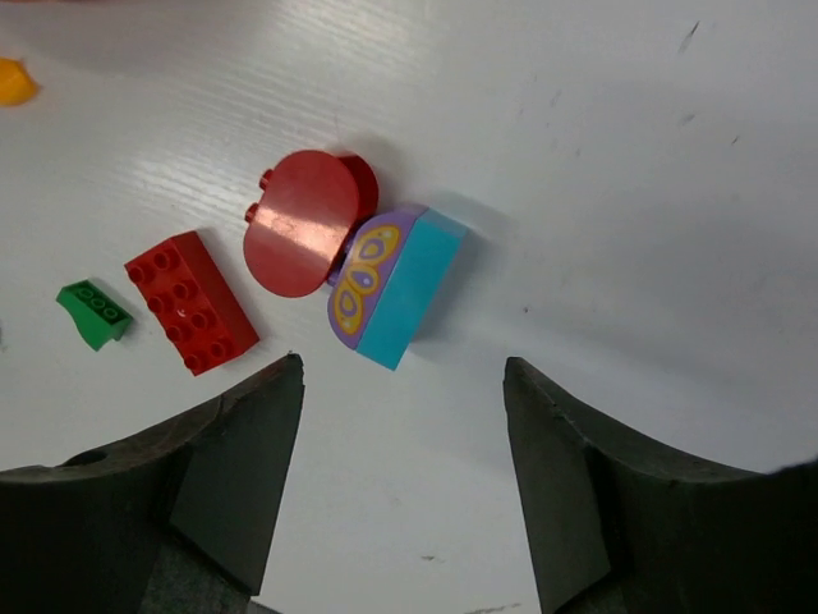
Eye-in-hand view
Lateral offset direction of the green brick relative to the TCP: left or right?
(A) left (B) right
A
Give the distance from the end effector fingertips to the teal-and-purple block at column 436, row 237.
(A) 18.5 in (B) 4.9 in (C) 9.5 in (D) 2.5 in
D
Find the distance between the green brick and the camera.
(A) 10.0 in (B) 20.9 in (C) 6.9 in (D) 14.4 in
A
